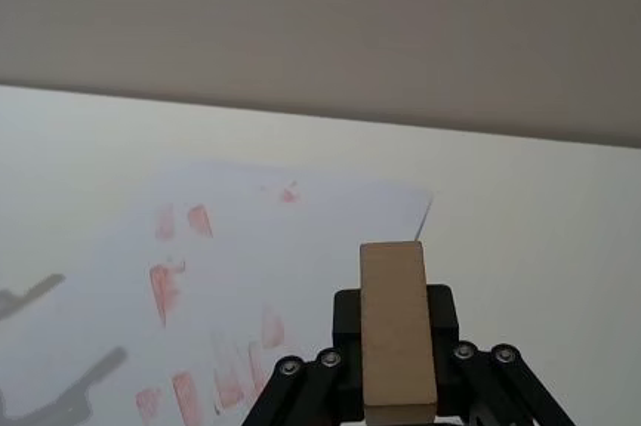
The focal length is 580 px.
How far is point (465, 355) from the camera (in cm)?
14.2
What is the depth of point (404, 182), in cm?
38.9
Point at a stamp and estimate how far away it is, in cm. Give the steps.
Position in the image: (394, 324)
Edges: (362, 333), (430, 331)
Size in the image = sqrt((430 - 362)**2 + (333 - 331)**2) = 68 px
Real size ~ 1.7 cm
Distance = focal length * real size / size in the image = 580 * 1.7 / 68 = 14.5 cm
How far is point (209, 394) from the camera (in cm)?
29.6
